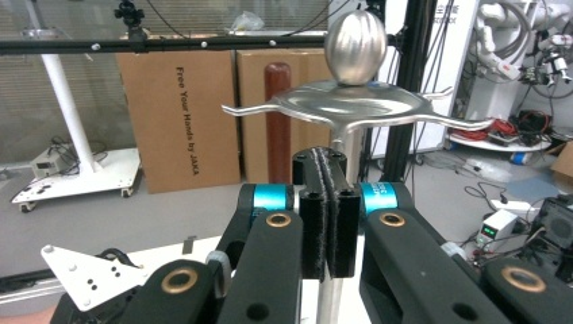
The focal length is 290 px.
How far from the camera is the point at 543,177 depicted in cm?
216.6

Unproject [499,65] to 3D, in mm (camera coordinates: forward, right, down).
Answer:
(2270, 1656, -747)

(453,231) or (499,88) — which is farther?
(499,88)

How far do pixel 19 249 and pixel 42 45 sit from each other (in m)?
1.182

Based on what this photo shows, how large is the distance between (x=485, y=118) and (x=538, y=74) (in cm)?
47.3

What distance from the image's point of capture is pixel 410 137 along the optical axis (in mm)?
1362

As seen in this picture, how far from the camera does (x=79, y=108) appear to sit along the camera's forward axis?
2.349 m

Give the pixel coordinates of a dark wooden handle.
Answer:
[279,115]

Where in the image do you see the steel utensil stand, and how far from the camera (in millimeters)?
(356, 107), 138 millimeters

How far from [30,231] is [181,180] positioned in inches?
33.31

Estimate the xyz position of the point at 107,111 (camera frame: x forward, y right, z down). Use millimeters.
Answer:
(2413, -1482, -412)

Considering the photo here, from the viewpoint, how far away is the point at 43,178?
6.540 ft

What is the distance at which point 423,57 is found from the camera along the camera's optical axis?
1.212 metres

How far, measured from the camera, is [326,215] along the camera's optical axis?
0.083 m

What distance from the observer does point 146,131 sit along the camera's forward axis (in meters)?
1.789

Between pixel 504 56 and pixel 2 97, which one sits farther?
pixel 504 56

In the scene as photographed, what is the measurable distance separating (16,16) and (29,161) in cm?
108.8

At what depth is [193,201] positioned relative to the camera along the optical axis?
1.878m

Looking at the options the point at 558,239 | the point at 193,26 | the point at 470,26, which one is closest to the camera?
the point at 558,239
